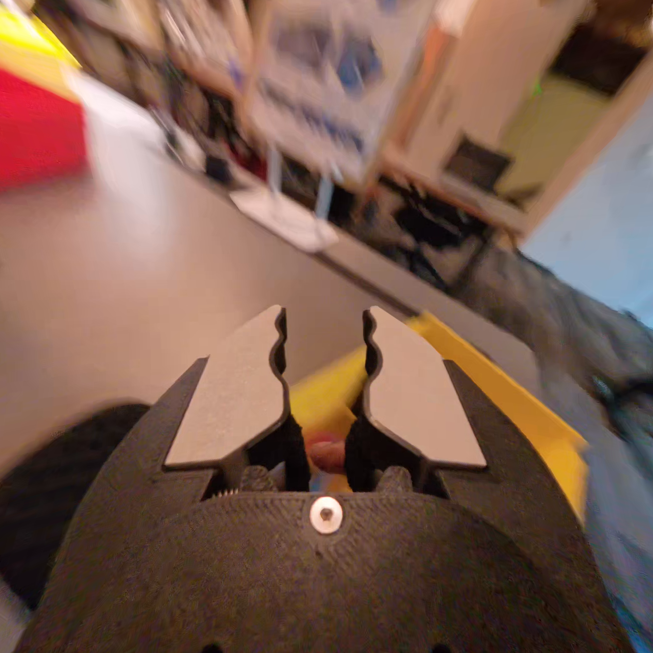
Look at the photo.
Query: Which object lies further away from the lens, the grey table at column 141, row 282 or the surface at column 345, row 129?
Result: The surface at column 345, row 129.
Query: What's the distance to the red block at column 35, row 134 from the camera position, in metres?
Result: 0.434 metres.
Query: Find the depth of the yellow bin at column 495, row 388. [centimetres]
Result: 34.2 centimetres.
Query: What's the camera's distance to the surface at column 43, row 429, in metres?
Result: 0.236 metres.
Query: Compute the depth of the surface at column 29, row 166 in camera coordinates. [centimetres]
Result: 45.0 centimetres.
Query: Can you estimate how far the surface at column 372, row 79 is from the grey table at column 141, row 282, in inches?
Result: 19.9 inches.
